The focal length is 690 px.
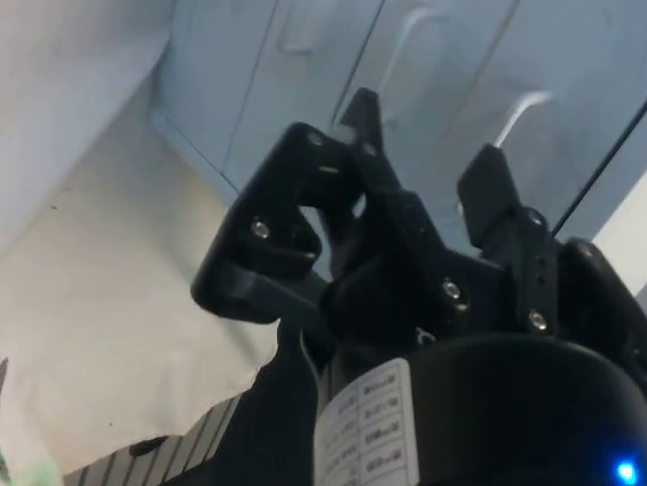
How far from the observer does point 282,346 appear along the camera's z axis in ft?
3.50

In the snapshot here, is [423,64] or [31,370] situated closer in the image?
[423,64]

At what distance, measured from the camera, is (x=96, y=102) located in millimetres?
510

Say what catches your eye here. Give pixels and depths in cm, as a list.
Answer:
- drawer handles [523,108]: 33.5 cm

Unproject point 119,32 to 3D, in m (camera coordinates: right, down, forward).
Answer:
(-0.144, -0.149, 0.499)

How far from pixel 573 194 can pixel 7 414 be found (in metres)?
0.56

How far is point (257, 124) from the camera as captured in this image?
0.48 meters

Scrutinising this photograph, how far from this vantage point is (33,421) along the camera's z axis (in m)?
0.71

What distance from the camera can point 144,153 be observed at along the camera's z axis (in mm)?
590

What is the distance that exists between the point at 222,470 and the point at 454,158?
928mm

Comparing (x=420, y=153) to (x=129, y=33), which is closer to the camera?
(x=420, y=153)

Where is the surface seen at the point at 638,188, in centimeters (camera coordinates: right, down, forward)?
(14.1, -2.4, 31.4)

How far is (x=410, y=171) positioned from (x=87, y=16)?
250 mm

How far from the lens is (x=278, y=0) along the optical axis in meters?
0.44

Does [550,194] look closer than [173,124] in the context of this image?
Yes

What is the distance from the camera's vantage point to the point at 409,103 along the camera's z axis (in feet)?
1.27

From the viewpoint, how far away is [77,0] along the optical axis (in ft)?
1.52

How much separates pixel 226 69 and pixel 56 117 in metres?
0.13
